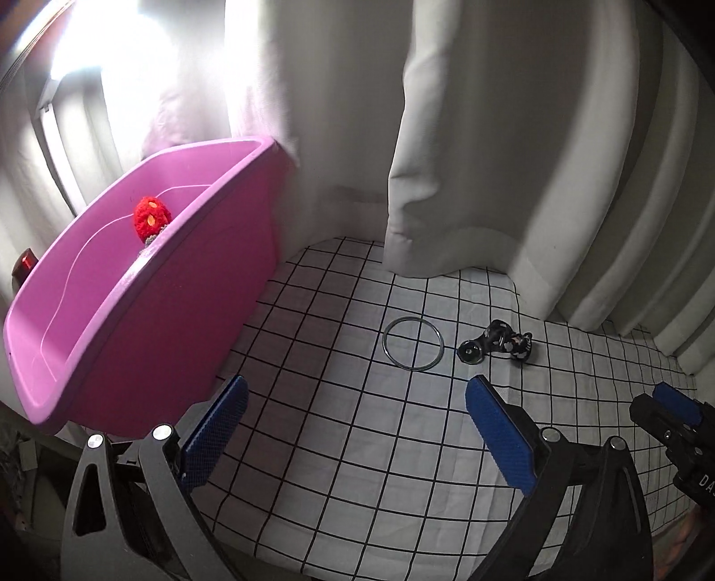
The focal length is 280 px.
**depth from camera for the tub at (179, 322)
Report lengths in millimetres.**
Maybe 197mm.

**Is the surface at (588, 303) nearer the camera than the surface at (425, 145) is? (yes/no)**
no

**The surface at (562, 425) closer than 500mm to the lens? (yes/no)**
yes

**Please report the distance between the lens and the surface at (190, 239). Report lengths in millimetres.**
Around 181mm.

**Would the surface at (263, 167) be more than 100mm from the camera in this shot? (yes/no)**
yes

**camera to the surface at (571, 345) distance pls
Report lengths in millimetres.**
It's roughly 309mm from the lens.

**Estimate depth: the surface at (288, 385). Report lengths in millimetres.**
284mm, roughly.

**Could you tell me how far apart the tub at (179, 322) and the surface at (588, 303) really are (millimetres)?**
Just about 480mm.

